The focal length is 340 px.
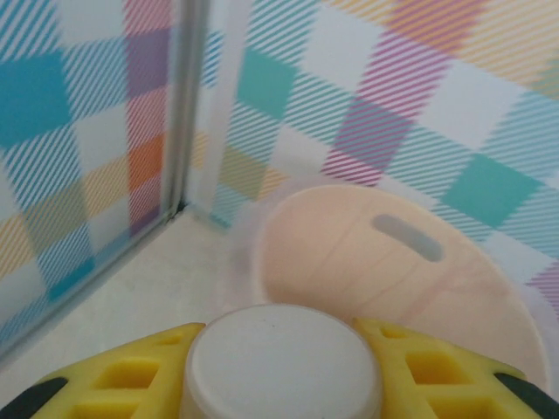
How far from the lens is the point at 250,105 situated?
1.788 feet

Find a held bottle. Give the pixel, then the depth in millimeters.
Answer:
[283,357], 67 millimeters

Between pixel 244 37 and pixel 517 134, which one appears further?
pixel 244 37

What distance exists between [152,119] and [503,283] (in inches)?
20.33

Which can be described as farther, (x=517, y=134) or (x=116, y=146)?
(x=116, y=146)

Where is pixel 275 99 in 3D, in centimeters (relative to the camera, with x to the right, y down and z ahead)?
(0.2, -17.0, 52.1)

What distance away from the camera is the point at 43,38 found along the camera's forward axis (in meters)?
0.33

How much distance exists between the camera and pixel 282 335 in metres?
0.07

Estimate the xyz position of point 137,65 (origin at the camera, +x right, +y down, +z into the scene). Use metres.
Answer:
(-0.183, -0.195, 0.455)

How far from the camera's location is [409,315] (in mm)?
438

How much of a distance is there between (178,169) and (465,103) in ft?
1.60

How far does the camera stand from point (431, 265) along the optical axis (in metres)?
0.40

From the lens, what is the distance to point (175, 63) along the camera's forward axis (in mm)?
518

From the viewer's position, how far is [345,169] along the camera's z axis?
1.756 ft

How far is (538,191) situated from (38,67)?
1.933 feet

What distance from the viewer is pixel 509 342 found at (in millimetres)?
311

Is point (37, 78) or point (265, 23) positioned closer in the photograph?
point (37, 78)

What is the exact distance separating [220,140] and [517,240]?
1.594 feet
